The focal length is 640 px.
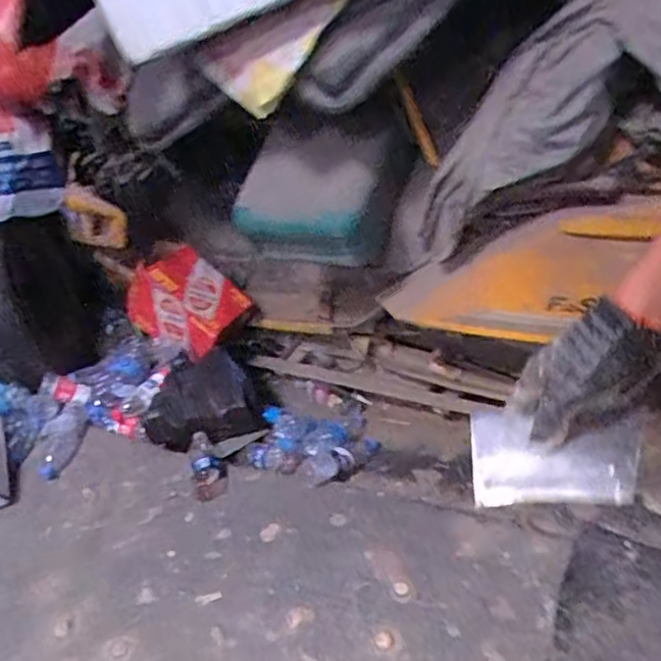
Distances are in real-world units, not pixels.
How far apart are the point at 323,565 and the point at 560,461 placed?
95.8 cm

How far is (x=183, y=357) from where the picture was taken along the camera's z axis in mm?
1780

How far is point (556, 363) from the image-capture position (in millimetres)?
472

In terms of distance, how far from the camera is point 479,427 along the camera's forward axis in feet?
1.708

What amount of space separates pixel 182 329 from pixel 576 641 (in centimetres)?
119.5

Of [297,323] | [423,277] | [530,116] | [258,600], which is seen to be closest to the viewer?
[530,116]

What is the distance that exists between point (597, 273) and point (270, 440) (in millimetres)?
891

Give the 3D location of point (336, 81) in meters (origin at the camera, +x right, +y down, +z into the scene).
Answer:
(0.009, -0.394, 1.008)

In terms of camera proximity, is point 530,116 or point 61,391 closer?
point 530,116

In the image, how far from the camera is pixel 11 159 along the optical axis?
3.879 feet

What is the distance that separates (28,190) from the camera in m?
1.292

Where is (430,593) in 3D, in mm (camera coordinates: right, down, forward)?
(199, 521, 1266)

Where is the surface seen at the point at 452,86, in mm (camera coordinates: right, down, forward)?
(199, -400, 1044)

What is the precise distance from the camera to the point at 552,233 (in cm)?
123.3

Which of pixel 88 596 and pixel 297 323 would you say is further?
pixel 297 323

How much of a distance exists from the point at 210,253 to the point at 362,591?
3.223 ft

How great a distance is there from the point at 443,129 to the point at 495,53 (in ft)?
0.487

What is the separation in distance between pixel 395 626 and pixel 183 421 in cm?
77.1

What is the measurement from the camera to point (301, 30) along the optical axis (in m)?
0.905

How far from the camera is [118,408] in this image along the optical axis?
5.564ft

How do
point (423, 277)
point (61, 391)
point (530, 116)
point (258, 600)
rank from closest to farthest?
point (530, 116) < point (258, 600) < point (423, 277) < point (61, 391)

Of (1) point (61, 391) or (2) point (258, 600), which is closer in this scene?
(2) point (258, 600)

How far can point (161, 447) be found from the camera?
1.646m
